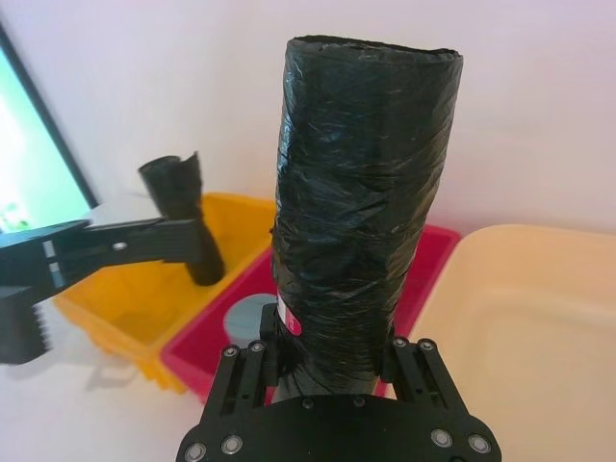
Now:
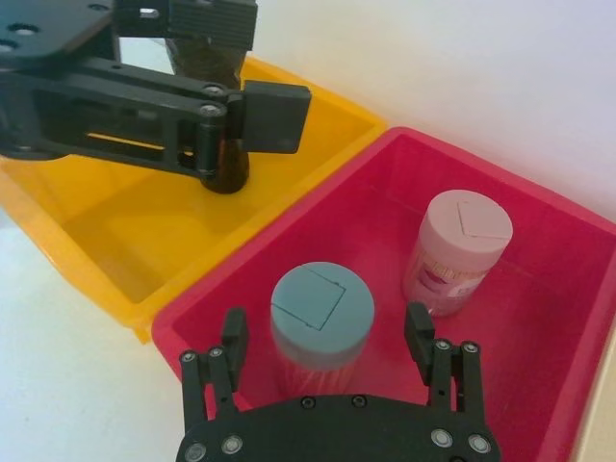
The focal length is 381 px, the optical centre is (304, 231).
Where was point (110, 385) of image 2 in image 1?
[167, 420]
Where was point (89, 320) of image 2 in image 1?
[148, 384]
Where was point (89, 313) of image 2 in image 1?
[148, 379]
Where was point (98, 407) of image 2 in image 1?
[161, 435]
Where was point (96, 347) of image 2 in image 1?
[155, 399]
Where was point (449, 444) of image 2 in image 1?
on the gripper
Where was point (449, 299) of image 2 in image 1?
hidden
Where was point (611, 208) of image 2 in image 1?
[479, 221]
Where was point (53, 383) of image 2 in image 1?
[130, 429]
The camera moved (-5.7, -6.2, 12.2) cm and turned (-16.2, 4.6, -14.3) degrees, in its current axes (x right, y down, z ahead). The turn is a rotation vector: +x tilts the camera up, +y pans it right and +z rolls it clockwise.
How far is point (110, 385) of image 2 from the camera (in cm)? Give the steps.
Match in image 1: (167, 420)
Lens distortion: small
Corrected for the turn = (167, 420) rotated by (16.2, -4.6, 14.3) degrees = (116, 264)
Disparity in y = 264 - 385 = -121 px
Pixels from centre = 264 - 231 = 33 px
Depth = (focal length * move down - pixels from centre * move ahead) / disparity = (381 * (-6.2) - 33 * 12.2) / (-121) = (-2362.2 - 402.6) / (-121) = -2764.8 / (-121) = 22.8 cm
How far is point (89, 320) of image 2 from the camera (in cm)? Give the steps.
Match in image 1: (148, 384)
Lens distortion: small
Corrected for the turn = (148, 384) rotated by (16.2, -4.6, 14.3) degrees = (101, 228)
Disparity in y = 228 - 320 = -92 px
Pixels from centre = 228 - 231 = -3 px
Depth = (focal length * move down - pixels from centre * move ahead) / disparity = (381 * (-6.2) - (-3) * 12.2) / (-92) = (-2362.2 - (-36.6)) / (-92) = -2325.6 / (-92) = 25.3 cm
